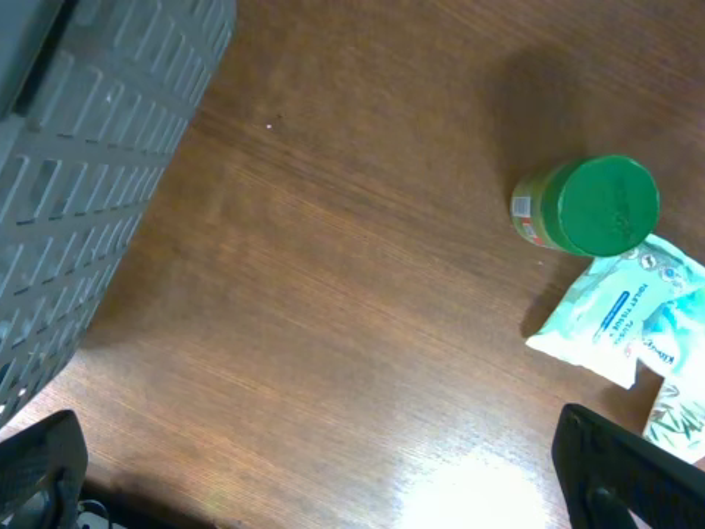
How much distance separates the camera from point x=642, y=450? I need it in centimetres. 7.7 centimetres.
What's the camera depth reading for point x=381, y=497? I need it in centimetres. 42.3 centimetres.
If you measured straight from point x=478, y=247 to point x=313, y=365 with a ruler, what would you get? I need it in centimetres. 16.8 centimetres.
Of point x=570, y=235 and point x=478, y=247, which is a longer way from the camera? Point x=478, y=247.
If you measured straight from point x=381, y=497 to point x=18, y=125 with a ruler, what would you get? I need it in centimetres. 40.2 centimetres.
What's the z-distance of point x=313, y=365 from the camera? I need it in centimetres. 40.2 centimetres.
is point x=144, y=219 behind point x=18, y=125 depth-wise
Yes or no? Yes.
